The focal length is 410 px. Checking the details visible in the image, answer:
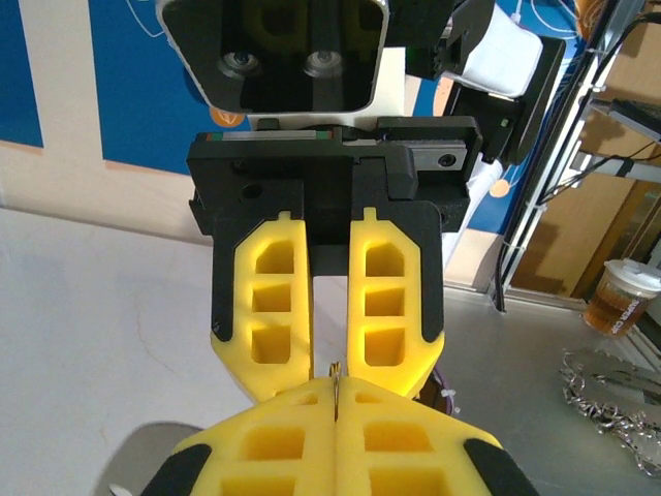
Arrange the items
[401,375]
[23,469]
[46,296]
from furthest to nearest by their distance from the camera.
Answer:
[46,296], [23,469], [401,375]

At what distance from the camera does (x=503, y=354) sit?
0.659 metres

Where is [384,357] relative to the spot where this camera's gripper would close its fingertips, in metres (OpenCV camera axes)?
(0.014, -0.004, 0.021)

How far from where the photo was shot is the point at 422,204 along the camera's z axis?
120 millimetres

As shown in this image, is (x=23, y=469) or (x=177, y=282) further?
(x=177, y=282)

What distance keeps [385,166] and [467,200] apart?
4.3 cm

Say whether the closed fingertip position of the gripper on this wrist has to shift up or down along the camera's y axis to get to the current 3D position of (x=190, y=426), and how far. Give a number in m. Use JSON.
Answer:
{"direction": "down", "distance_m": 0.168}

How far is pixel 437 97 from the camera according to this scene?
0.659 meters

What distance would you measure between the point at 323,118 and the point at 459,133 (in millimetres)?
47

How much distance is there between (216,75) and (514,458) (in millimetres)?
556

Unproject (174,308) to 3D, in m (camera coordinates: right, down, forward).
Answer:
(-0.241, 0.093, 0.621)

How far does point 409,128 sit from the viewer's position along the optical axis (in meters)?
0.137

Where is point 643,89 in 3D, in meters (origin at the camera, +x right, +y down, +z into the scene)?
(0.644, -0.325, 0.828)

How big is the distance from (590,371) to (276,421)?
2.300ft

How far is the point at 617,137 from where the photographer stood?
86.2 centimetres

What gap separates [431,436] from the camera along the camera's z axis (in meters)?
0.066

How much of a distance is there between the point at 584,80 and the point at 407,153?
2.134 feet

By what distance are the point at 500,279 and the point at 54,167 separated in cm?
88.6

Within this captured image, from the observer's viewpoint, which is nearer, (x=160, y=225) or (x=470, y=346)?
(x=470, y=346)

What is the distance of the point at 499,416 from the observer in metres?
0.544

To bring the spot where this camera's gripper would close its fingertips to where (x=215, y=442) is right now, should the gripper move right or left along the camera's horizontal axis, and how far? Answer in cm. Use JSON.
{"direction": "left", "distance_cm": 2.0}

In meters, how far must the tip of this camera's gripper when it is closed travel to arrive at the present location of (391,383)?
0.016

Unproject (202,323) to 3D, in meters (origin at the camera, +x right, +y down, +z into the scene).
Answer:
(-0.191, 0.114, 0.603)

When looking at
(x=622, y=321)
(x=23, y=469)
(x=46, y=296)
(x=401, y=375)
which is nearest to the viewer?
(x=401, y=375)

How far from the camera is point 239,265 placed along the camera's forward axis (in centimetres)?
11.4

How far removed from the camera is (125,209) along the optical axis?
801 millimetres

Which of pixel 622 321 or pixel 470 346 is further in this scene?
pixel 622 321
